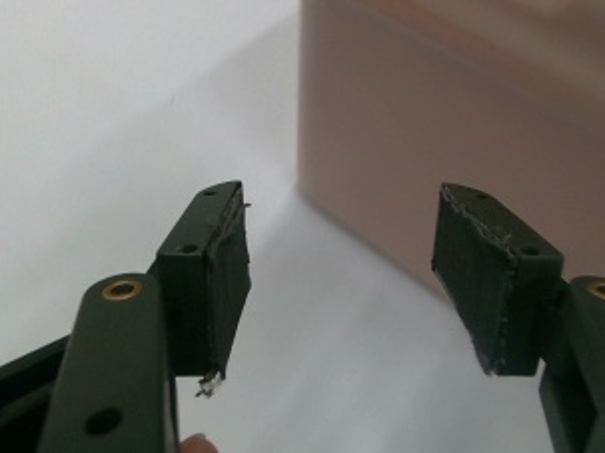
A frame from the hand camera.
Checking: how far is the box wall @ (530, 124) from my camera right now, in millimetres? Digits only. 116
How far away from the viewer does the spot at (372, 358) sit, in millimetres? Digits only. 196
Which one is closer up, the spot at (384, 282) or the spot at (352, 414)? spot at (352, 414)
